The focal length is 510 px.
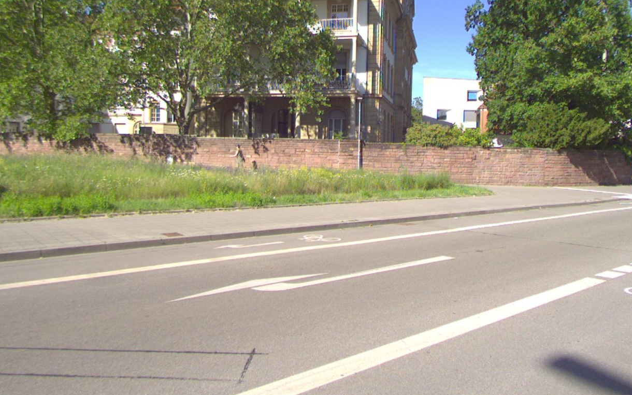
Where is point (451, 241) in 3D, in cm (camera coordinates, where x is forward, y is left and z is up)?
(1023, -266, -82)

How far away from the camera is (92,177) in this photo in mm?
14321

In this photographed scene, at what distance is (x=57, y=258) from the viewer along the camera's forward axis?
787cm

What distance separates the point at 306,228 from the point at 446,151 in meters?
20.5

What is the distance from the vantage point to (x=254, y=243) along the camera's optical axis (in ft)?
31.4

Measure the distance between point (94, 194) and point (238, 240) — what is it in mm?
4590

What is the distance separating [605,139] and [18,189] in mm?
36467

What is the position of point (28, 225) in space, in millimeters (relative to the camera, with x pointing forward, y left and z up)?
(9752, 5477, -509)

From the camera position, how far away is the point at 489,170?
30.7 m

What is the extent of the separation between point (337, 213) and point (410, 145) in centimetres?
1745

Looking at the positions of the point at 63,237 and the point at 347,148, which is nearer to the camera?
the point at 63,237

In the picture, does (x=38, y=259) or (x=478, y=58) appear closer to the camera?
(x=38, y=259)

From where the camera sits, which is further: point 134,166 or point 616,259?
point 134,166

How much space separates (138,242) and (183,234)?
905 mm

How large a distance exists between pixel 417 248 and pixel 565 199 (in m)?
14.4

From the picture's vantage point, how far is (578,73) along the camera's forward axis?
3280 cm

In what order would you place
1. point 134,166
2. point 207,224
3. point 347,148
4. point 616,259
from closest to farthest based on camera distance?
point 616,259 < point 207,224 < point 134,166 < point 347,148

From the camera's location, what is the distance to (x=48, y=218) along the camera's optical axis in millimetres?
10669

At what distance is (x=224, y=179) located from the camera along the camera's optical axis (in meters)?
15.8

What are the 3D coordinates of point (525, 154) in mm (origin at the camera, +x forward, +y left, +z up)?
(31305, -12682, 2561)

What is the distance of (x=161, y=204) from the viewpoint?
1265 cm

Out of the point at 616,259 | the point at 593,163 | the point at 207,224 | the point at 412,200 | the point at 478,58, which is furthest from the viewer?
the point at 478,58

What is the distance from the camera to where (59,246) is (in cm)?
820
